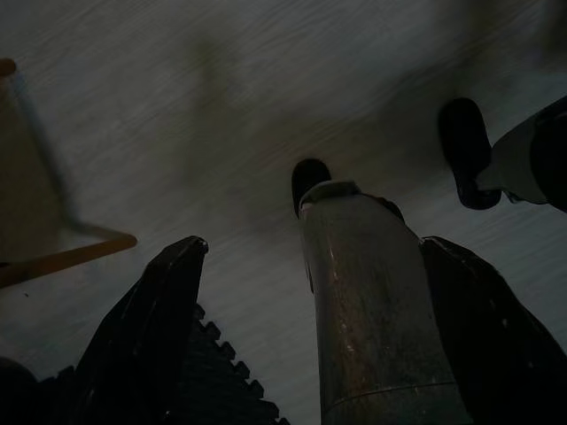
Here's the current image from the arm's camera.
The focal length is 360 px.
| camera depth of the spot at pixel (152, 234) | 25.2 in |
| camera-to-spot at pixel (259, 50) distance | 22.8 in |
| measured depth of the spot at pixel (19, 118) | 24.2 in |
